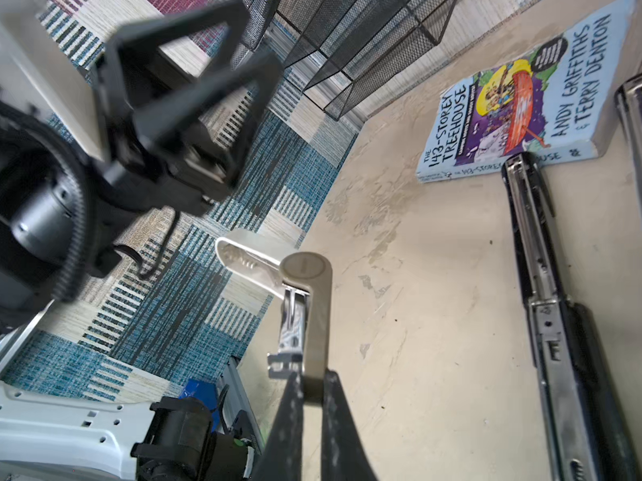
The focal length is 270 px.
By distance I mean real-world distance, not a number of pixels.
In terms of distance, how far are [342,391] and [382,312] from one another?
0.267 meters

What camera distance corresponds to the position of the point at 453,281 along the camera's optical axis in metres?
0.277

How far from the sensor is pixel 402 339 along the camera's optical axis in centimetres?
29.0

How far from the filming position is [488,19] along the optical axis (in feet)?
1.595

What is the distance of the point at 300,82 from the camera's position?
770 millimetres

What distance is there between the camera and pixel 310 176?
0.783m

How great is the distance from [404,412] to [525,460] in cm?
9.3

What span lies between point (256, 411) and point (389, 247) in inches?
13.31

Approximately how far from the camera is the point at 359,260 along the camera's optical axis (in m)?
0.436

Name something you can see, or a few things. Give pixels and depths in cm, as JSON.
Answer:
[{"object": "book", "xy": [515, 109], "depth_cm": 29.2}]

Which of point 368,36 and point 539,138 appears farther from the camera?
point 368,36

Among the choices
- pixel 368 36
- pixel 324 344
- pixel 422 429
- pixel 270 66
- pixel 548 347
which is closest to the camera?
pixel 324 344

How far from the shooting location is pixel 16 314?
0.632ft

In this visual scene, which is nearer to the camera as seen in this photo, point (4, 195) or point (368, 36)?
point (4, 195)

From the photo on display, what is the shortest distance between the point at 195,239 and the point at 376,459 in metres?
0.573

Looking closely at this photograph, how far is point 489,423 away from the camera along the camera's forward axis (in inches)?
7.70

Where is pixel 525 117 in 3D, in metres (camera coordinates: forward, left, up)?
(0.277, -0.204, 0.116)

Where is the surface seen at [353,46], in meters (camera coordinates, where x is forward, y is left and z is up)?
(0.629, -0.075, 0.424)
